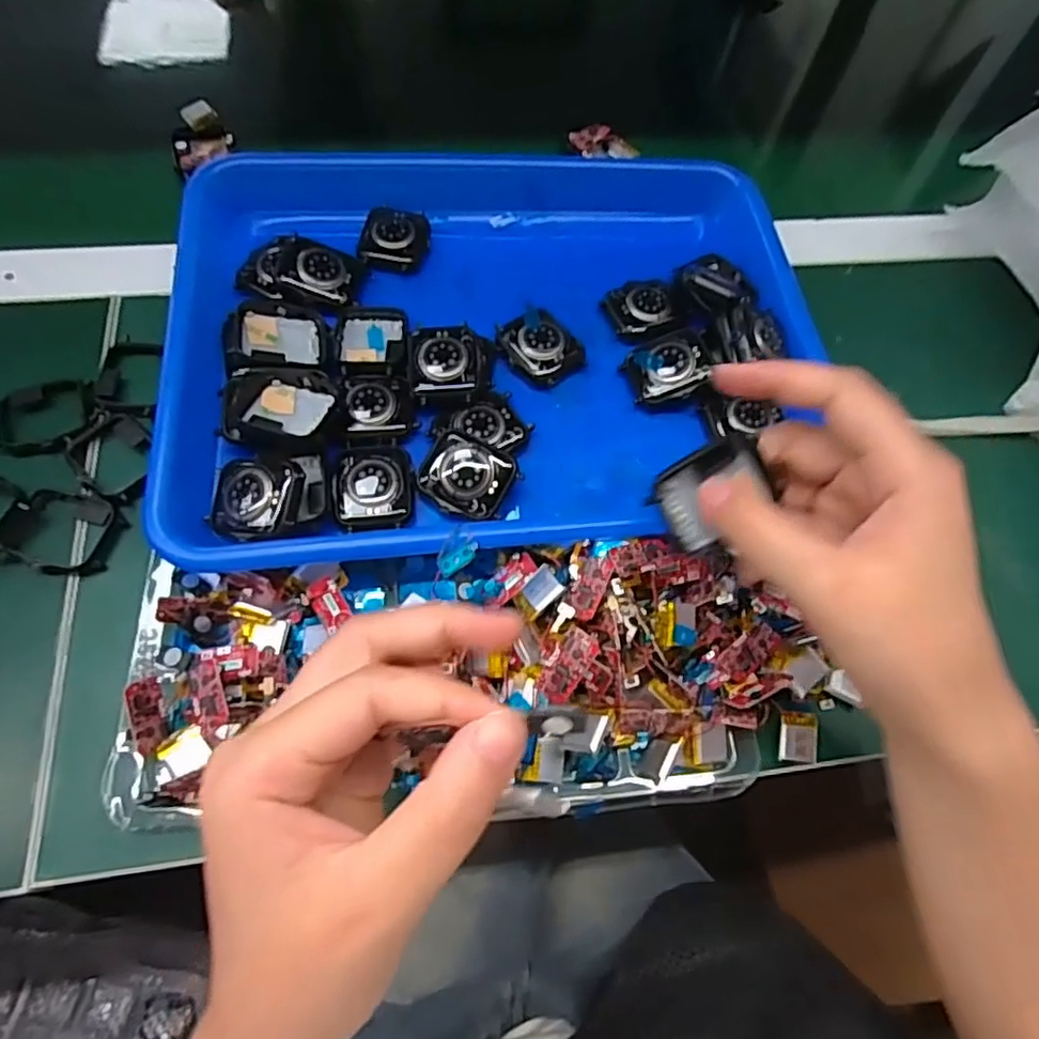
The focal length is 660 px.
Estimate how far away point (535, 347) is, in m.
0.346
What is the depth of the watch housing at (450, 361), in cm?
33.3
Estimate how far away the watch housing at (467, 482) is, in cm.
31.0
